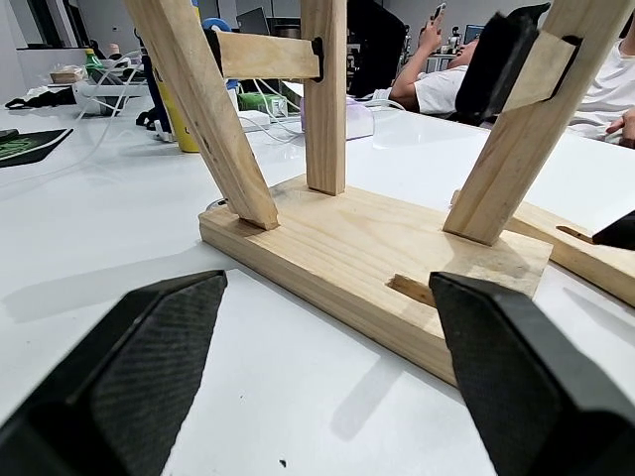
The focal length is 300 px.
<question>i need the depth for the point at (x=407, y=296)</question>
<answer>17.5 cm</answer>
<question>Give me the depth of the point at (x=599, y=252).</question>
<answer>21.1 cm</answer>
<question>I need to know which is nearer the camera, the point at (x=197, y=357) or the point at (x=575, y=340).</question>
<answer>The point at (x=197, y=357)</answer>
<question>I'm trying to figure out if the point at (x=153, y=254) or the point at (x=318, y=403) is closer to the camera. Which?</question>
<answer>The point at (x=318, y=403)</answer>
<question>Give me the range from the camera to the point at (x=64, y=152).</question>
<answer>52.6 cm</answer>
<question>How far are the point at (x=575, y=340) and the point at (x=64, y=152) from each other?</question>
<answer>73.4 cm</answer>
